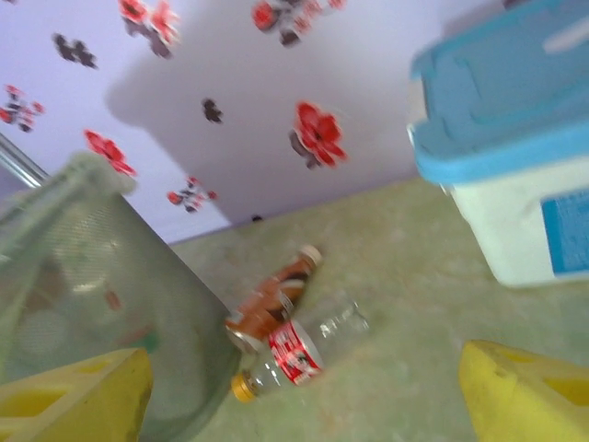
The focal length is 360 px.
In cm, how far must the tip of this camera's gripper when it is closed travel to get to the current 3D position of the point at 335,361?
32.0

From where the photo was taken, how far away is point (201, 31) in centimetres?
49.5

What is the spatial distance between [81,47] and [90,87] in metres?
0.066

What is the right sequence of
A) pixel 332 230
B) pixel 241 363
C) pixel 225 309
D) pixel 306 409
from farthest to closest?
pixel 332 230 → pixel 225 309 → pixel 241 363 → pixel 306 409

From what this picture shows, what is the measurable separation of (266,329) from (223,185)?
33.8 cm

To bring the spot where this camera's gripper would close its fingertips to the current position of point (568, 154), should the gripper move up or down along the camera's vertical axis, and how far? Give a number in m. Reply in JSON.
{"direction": "up", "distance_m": 0.077}

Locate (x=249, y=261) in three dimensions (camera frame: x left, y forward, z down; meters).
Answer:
(0.081, 0.616, 0.068)

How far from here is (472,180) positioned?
0.239 metres

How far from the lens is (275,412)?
382 mm

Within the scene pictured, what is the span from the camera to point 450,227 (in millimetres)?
440

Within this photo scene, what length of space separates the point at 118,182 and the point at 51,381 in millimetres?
331

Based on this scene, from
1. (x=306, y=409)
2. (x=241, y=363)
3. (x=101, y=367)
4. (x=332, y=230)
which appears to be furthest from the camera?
(x=332, y=230)

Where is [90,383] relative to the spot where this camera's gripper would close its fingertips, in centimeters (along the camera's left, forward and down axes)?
(4.4, -2.1, -0.4)

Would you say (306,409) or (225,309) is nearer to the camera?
(306,409)

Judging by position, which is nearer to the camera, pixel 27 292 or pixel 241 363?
pixel 27 292

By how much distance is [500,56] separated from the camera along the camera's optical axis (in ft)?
1.008

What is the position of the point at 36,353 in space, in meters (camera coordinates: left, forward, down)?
(0.212, 0.289, 0.107)

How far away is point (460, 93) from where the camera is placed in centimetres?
29.9

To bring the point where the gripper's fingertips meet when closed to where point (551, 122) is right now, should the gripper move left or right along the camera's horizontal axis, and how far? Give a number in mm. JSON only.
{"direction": "right", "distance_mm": 154}

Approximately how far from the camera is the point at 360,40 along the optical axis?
456 mm

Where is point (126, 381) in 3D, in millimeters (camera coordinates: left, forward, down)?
(40, 83, 37)

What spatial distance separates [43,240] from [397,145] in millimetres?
458

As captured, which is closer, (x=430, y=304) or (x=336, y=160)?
(x=430, y=304)

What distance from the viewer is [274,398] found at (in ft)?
1.299

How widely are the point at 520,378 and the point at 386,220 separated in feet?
1.481

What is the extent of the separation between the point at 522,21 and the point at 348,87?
219 mm

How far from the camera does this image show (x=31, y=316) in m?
0.281
